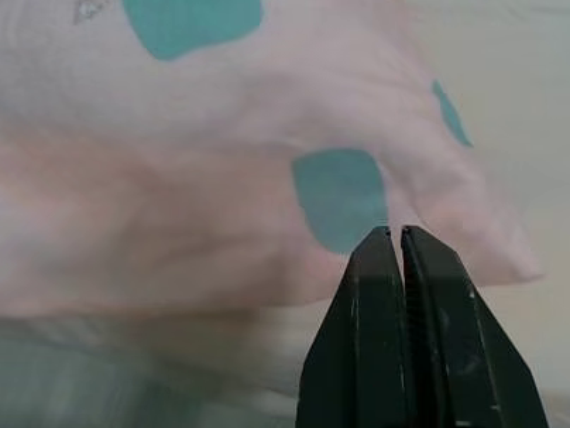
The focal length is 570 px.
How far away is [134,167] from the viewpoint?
7.93 inches

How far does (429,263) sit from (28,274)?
175 millimetres

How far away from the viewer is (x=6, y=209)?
211 millimetres

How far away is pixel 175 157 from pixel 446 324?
13.9 centimetres

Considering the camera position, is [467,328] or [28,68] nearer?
[467,328]

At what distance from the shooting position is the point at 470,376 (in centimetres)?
7.1

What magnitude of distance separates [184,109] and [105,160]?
0.034m

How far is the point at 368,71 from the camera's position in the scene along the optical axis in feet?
0.656

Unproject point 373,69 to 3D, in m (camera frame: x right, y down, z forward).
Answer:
(0.032, -0.052, 0.201)

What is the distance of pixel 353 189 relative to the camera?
0.696 feet

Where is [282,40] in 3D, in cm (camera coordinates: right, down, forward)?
(0.0, -5.8, 18.8)

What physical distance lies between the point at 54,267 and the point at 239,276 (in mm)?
67

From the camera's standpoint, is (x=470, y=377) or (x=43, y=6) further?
(x=43, y=6)

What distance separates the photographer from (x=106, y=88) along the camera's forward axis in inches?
7.39

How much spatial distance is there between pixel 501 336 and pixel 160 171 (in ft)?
0.486

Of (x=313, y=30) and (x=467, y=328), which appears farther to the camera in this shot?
(x=313, y=30)

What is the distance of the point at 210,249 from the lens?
22.2cm

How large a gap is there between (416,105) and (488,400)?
15.3cm

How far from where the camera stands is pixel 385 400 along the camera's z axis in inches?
2.79

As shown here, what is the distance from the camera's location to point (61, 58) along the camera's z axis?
0.611 ft

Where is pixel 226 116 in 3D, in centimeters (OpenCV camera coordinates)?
(-1.9, -3.3, 19.1)
